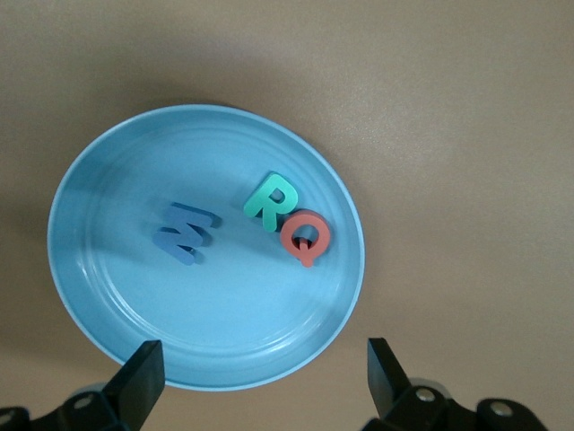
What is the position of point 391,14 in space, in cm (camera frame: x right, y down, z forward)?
(6.0, -11.8, 20.1)

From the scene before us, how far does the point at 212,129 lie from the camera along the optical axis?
0.21 m

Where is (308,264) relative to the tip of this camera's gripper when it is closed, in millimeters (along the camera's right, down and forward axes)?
(24, -28, 72)

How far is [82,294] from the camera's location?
228 mm

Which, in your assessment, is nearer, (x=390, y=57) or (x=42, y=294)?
(x=390, y=57)

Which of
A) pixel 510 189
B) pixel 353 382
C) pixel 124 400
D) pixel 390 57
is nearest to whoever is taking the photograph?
pixel 124 400

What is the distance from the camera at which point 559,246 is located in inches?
9.90

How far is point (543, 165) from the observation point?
0.763ft

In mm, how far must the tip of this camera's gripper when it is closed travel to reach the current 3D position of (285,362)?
97

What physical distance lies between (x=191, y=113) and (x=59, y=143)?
93 mm

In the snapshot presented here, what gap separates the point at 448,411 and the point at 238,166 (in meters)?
0.17

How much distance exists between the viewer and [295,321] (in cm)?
25.1

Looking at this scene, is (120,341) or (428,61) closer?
(428,61)

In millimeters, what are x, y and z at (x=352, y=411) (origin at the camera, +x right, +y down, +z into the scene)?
(54, 165, 292)

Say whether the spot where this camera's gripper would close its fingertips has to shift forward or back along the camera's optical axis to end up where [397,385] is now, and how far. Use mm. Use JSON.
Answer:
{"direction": "back", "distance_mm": 51}

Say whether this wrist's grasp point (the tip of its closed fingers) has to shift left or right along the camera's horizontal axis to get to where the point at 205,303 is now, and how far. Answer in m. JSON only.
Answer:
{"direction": "left", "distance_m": 0.049}

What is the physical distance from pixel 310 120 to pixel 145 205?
119 mm

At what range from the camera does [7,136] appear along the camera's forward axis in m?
0.21

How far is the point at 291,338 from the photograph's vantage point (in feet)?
0.83

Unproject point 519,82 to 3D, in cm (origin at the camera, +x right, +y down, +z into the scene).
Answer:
(14.5, -8.4, 21.5)

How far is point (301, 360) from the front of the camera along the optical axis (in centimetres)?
24.3

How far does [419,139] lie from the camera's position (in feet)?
0.73

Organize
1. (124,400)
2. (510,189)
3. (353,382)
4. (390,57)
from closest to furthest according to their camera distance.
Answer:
(124,400), (390,57), (510,189), (353,382)

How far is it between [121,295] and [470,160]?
256 mm

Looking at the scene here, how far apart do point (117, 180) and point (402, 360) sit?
24.9 centimetres

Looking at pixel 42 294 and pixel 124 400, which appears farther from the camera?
pixel 42 294

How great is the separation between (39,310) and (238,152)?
19.0 centimetres
